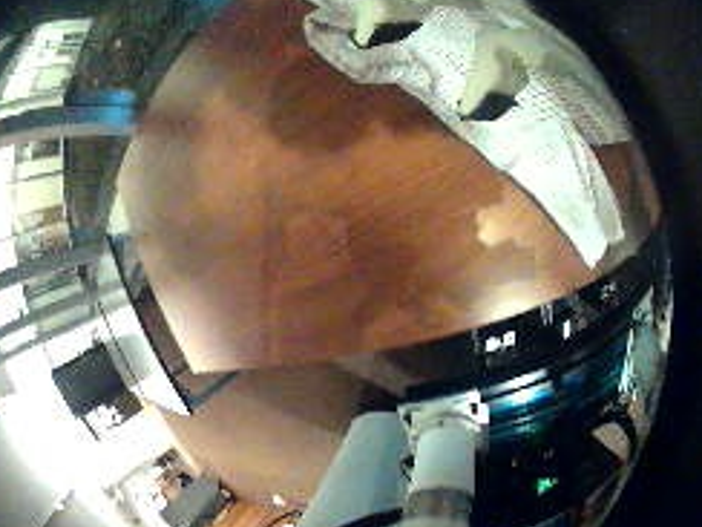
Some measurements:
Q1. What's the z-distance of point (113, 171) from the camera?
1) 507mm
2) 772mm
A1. 2

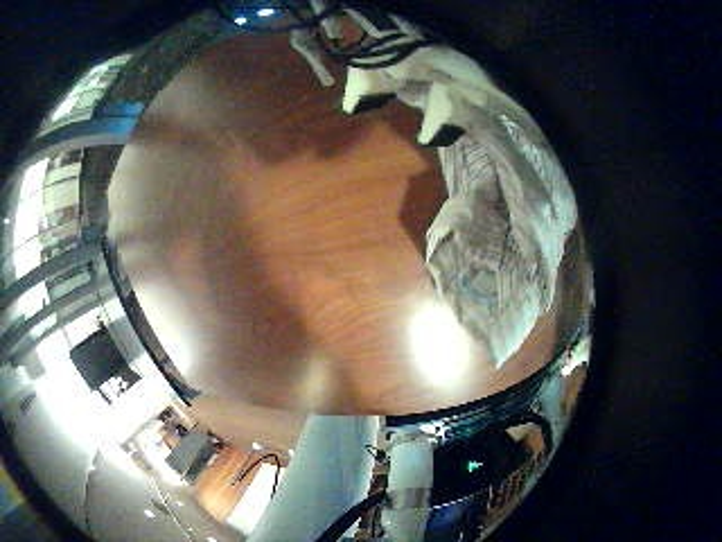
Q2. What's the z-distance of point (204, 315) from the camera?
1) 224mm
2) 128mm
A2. 1

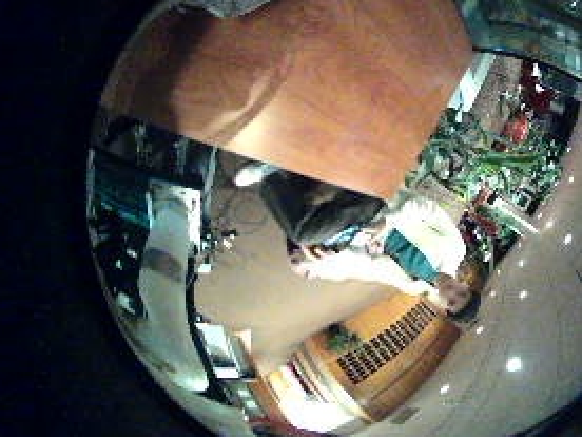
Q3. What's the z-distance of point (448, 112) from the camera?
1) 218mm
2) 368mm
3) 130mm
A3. 2

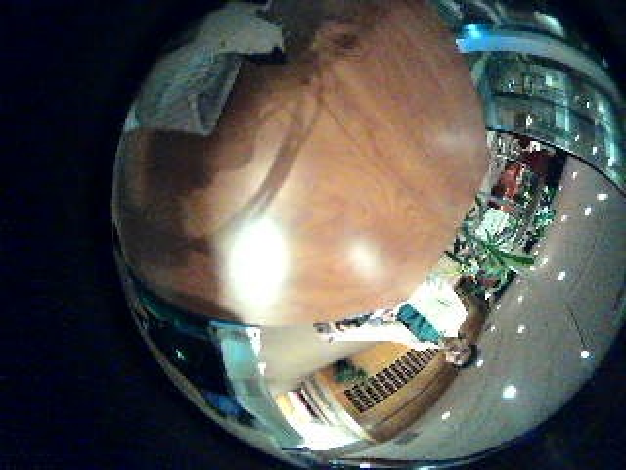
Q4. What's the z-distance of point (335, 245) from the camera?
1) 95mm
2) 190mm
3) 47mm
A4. 2

